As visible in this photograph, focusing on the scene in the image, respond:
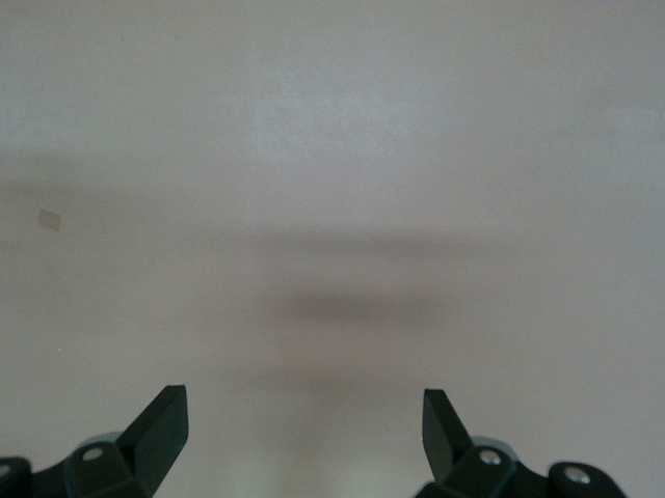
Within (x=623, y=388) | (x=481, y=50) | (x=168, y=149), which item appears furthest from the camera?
(x=623, y=388)

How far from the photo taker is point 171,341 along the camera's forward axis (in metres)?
0.59

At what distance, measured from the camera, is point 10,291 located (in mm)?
577

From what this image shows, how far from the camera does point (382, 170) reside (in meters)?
0.53

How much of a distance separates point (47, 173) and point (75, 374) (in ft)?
0.97

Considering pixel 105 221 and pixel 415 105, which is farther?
pixel 105 221

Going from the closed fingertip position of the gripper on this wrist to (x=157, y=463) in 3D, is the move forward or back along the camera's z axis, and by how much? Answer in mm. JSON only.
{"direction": "back", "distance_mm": 37}

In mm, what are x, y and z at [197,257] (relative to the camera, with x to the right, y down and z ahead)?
(-192, 10, 561)

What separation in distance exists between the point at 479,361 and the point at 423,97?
0.38 meters

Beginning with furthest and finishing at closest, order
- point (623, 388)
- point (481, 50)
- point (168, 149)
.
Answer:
point (623, 388)
point (168, 149)
point (481, 50)

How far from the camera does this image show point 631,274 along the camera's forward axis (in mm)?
552

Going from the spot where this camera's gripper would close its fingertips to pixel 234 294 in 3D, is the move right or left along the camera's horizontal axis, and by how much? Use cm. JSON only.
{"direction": "left", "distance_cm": 13.2}

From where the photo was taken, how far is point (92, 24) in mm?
506

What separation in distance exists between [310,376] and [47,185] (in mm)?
454

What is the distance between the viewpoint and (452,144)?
20.63 inches

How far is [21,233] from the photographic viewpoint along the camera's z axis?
1.839 feet

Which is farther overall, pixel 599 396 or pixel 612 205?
pixel 599 396

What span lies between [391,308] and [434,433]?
1.452 ft

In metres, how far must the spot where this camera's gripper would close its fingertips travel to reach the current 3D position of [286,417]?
0.49

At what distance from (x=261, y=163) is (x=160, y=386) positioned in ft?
1.20

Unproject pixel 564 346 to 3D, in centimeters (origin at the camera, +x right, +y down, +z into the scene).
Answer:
(33.0, 13.7, 57.4)

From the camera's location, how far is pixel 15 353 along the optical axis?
59.6cm

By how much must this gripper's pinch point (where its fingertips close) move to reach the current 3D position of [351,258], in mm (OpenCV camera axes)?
(34, -48, 393)

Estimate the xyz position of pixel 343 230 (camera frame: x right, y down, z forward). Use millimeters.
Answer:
(11, -27, 549)

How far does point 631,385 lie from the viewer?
22.96 inches

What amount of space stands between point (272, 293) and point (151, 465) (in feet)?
1.47

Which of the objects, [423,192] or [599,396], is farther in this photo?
[599,396]
